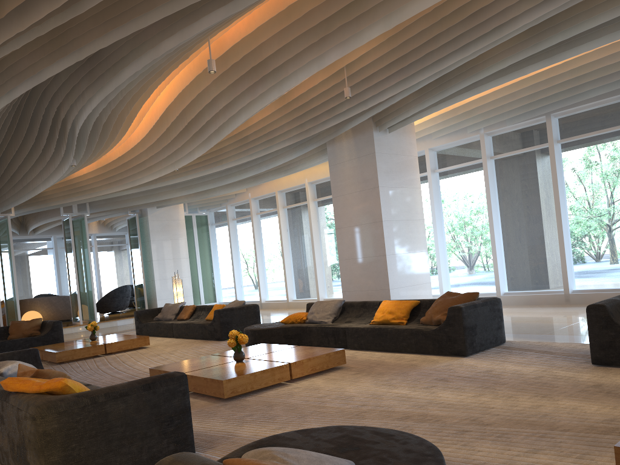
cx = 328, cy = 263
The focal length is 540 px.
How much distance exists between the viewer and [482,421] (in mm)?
3715

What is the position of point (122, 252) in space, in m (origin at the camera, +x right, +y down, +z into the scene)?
(-9.19, -0.48, 23.88)

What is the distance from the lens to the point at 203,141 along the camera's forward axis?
10.0 metres

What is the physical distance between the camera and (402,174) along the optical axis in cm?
1023

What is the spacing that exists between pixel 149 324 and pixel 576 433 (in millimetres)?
10160

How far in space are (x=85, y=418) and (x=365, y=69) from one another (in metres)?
5.99

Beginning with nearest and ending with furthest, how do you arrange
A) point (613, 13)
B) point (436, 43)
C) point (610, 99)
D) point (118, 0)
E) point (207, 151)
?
point (118, 0), point (613, 13), point (436, 43), point (610, 99), point (207, 151)

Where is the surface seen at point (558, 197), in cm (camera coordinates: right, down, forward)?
(421, -122, 983)

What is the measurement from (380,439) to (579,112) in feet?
29.5

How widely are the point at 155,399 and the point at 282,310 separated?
12.2m

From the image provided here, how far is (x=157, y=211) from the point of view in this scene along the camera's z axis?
55.8 ft

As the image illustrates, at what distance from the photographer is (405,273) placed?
10089mm

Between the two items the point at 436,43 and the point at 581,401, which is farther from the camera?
the point at 436,43

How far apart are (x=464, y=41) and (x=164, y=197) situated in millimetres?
10915

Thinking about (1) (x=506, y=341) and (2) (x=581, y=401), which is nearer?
(2) (x=581, y=401)

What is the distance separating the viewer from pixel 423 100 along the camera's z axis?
331 inches

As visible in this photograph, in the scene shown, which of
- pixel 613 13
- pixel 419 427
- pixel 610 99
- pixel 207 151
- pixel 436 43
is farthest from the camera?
pixel 207 151

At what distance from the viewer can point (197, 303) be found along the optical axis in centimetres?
1826

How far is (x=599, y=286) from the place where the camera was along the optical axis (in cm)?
964

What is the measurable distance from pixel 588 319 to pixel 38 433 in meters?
4.47

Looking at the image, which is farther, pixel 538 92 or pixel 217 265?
pixel 217 265

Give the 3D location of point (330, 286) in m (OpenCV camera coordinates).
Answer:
(0.05, 0.64, 14.83)

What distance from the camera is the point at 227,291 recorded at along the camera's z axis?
18.7m
